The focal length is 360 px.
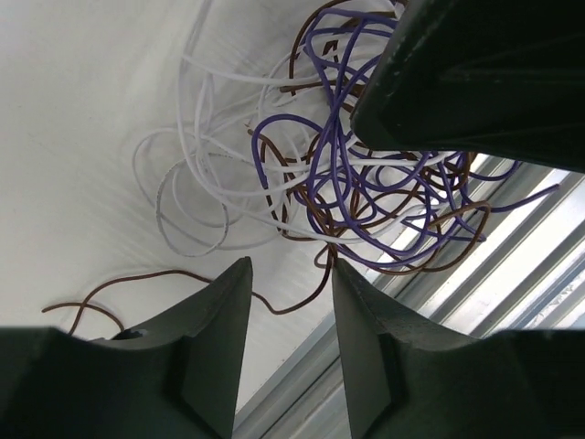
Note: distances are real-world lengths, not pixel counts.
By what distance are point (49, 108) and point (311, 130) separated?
115 mm

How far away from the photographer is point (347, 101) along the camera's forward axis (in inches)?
6.41

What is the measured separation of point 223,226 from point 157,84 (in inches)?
2.78

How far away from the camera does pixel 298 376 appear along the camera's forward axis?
21.4cm

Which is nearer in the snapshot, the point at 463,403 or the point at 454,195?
the point at 463,403

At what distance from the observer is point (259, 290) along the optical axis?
193 millimetres

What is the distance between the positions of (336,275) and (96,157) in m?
0.12

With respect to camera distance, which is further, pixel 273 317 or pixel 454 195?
pixel 273 317

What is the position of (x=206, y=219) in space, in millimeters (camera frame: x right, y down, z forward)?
(-38, -5, 177)

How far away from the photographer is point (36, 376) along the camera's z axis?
3.2 centimetres

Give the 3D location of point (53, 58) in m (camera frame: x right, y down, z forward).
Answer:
(-0.095, -0.071, 0.149)

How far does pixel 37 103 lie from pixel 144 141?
4.5 cm

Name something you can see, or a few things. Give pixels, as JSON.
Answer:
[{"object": "cables", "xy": [366, 183]}]

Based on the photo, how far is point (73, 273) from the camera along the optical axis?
7.08 inches

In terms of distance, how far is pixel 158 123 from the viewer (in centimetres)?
16.1

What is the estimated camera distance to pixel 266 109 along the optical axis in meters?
0.16

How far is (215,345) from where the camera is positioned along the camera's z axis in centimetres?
8.2

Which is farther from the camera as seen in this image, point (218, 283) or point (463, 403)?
point (218, 283)
